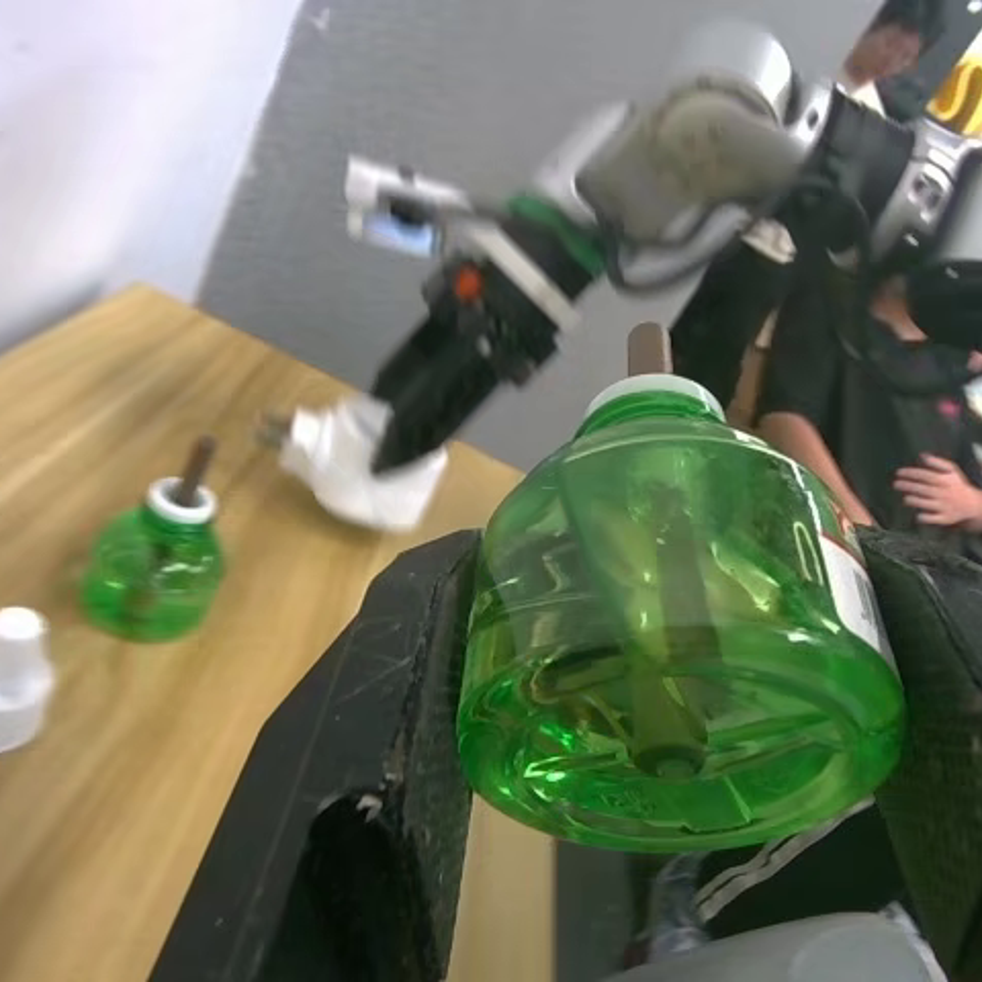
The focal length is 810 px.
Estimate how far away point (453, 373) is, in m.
0.327
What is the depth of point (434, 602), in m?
0.078
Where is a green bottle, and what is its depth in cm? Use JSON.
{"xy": [684, 686], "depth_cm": 6.8}
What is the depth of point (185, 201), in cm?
57.7
